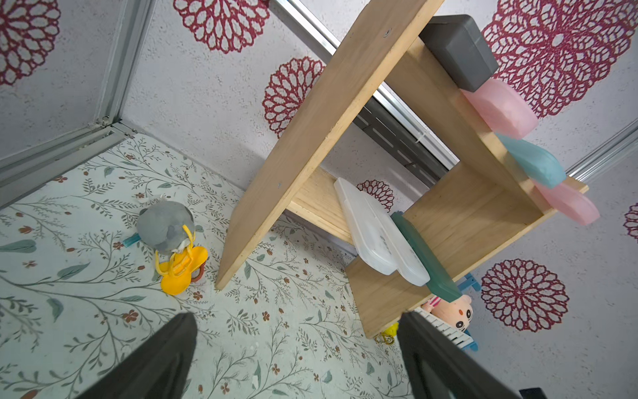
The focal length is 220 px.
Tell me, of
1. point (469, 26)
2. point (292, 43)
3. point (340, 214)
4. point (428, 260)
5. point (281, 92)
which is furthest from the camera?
point (281, 92)

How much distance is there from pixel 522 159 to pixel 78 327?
563mm

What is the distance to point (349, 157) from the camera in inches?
26.52

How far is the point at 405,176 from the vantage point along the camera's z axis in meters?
0.705

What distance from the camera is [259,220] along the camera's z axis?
13.60 inches

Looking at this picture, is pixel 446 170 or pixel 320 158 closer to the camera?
pixel 320 158

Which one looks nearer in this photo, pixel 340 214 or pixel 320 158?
pixel 320 158

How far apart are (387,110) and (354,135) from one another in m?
0.108

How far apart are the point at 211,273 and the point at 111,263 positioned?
0.143 m

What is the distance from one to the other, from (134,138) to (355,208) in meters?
0.504

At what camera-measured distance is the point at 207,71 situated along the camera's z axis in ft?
1.756

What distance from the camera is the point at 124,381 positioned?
6.4cm

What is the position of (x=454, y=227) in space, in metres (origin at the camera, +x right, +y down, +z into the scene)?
(0.327, 0.060, 0.482)

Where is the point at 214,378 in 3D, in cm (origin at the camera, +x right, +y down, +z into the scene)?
(-11.8, 22.3, 29.5)

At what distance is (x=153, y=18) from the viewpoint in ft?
1.570

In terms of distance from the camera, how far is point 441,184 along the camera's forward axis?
1.787ft

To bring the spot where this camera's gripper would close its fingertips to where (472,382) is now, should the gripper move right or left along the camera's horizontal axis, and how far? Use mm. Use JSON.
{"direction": "right", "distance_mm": 41}

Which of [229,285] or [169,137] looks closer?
[229,285]

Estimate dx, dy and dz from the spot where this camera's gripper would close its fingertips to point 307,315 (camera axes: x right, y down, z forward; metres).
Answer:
(0.007, 0.179, 0.370)

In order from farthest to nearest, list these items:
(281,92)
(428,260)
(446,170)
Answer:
(446,170), (281,92), (428,260)

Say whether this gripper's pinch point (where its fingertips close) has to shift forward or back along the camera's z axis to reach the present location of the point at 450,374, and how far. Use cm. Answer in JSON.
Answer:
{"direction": "back", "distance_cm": 3.6}

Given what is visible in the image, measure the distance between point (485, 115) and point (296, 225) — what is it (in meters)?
0.491

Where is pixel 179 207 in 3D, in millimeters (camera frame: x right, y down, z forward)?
(-205, 16, 370)

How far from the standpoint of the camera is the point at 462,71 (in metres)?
0.218

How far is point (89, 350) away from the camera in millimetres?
242

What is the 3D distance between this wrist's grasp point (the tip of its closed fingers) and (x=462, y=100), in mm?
283

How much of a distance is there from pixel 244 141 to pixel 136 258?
0.383m
